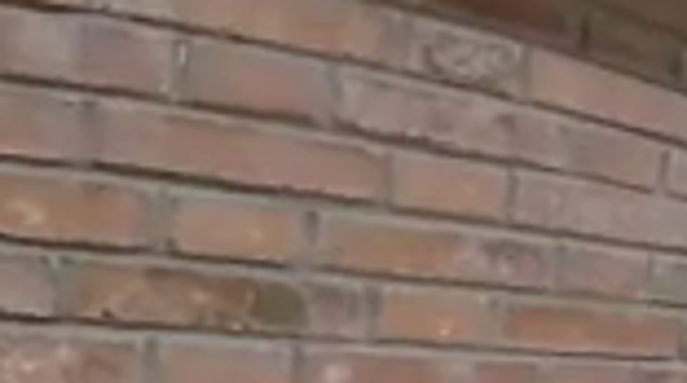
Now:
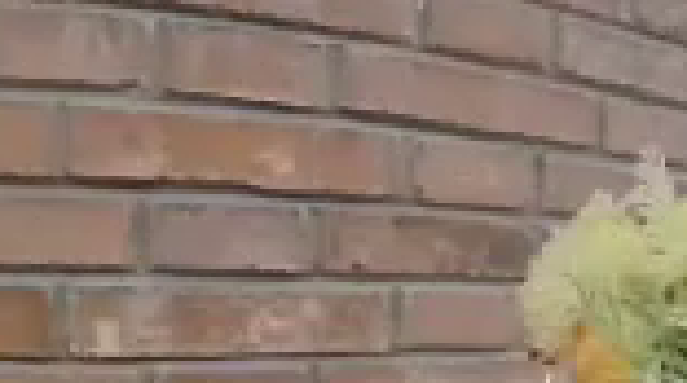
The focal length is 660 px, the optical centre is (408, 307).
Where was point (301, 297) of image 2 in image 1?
[55, 341]
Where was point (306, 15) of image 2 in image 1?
[61, 73]
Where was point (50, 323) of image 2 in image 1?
out of view
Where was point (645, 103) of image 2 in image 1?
[443, 156]
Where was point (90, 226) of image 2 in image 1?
out of view
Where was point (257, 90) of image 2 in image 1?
[12, 145]
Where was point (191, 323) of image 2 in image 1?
out of view
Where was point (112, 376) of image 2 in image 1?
out of view
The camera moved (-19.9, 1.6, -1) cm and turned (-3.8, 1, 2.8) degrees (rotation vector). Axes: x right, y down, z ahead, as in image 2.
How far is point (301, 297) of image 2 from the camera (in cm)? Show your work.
Same point in image 1: (55, 341)
Lens distortion: too large to triangulate
Depth by eye: about 47.1 cm
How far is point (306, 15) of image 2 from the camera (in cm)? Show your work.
Same point in image 1: (61, 73)
Lens distortion: too large to triangulate
Depth by eye: about 43.0 cm
